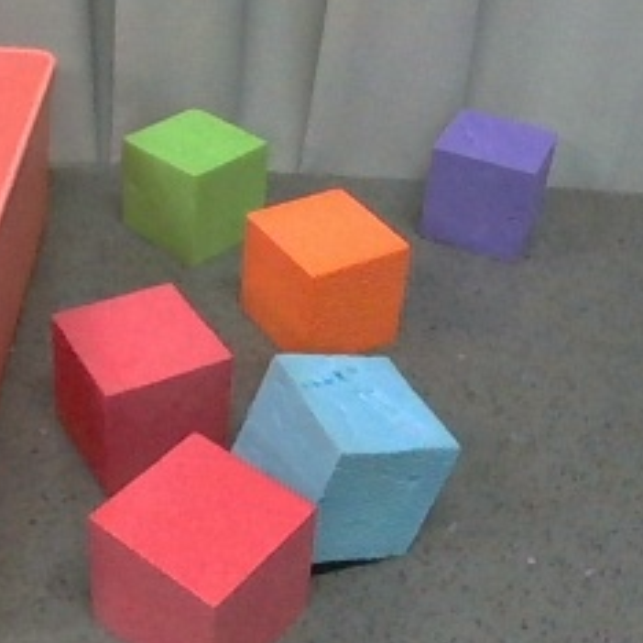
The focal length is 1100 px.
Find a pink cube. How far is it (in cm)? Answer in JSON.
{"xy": [201, 545], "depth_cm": 37.9}
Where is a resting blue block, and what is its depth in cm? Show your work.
Location: (336, 427)
Edges: (272, 364), (415, 535)
Span in the image = sqrt((415 - 272)^2 + (535 - 364)^2) = 223 px
Actual span ≈ 9.0 cm
Depth = focal length * actual span / span in the image = 1100 * 9.0 / 223 = 44.4 cm
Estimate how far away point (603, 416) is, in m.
0.539
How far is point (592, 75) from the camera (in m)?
0.681
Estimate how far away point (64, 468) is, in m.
0.489
